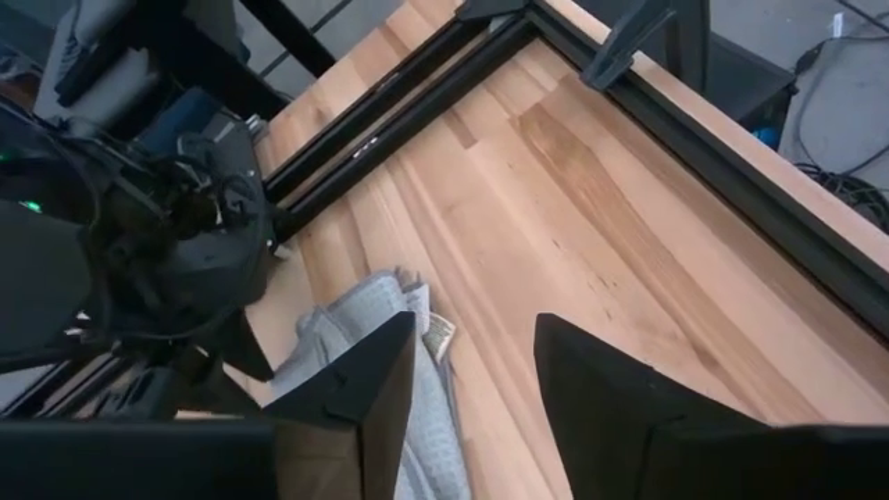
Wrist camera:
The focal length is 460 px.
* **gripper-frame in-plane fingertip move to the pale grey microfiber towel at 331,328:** 9 centimetres left, 12 centimetres down
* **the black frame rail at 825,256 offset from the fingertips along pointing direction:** 12 centimetres
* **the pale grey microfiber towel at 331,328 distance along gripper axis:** 21 centimetres
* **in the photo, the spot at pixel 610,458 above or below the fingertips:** below
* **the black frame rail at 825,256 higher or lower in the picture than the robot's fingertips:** higher
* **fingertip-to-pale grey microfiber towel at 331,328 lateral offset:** 9 centimetres left
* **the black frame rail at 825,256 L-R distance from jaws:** 19 centimetres right
